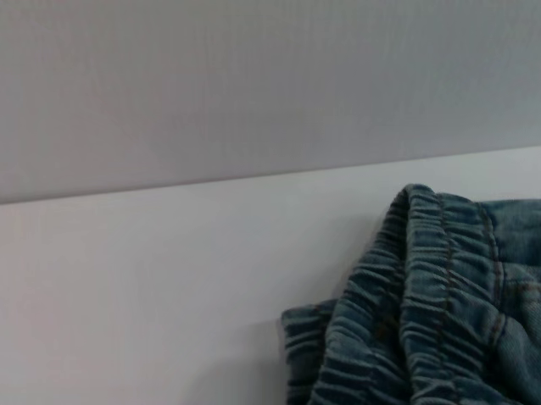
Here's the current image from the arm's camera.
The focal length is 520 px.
The depth of pixel (x=474, y=115) is 359 mm.
From pixel (x=237, y=278) to pixel (x=53, y=128) it is 144 mm.
The scene depth at pixel (x=302, y=49) is 298 mm.
In this photo, of pixel (x=317, y=175) and pixel (x=15, y=119), the more distant one is pixel (x=317, y=175).
The straight-line distance between pixel (x=111, y=108) and pixel (x=474, y=115) is 240 mm.
The distance between the lens and pixel (x=111, y=108) is 309 mm.
The scene depth at pixel (x=237, y=278) is 318 mm.
